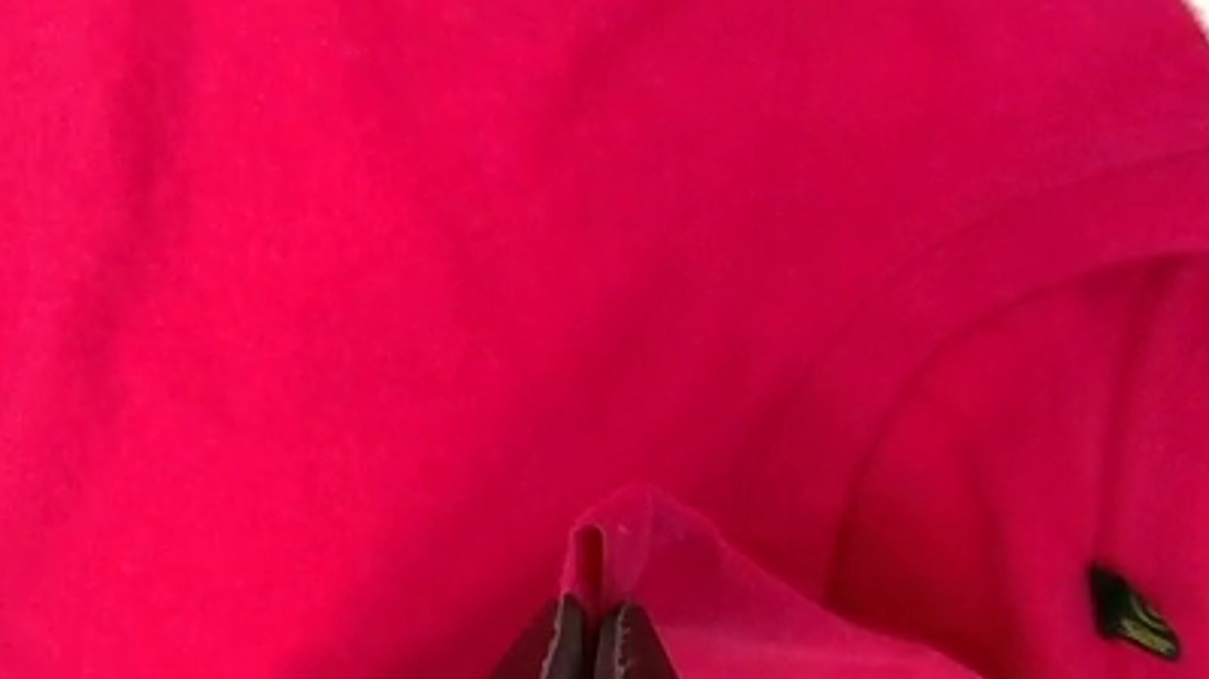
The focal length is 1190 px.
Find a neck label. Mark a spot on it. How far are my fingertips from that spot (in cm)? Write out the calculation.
Where the fingertips would meet: pixel (592, 632), depth ≈ 14.9 cm
Neck label: pixel (1134, 613), depth ≈ 23.0 cm
Ahead = object depth - fingertip depth = 23.0 - 14.9 = 8.1 cm
Right of the fingertips ≈ 10.2 cm
Down from the fingertips ≈ 0.6 cm
Total distance = sqrt(ahead^2 + right^2 + down^2) = sqrt(8.1^2 + 10.2^2 + 0.6^2) = 13.0 cm
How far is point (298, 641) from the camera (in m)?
0.291
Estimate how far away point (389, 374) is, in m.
0.257
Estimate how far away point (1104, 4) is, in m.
0.195
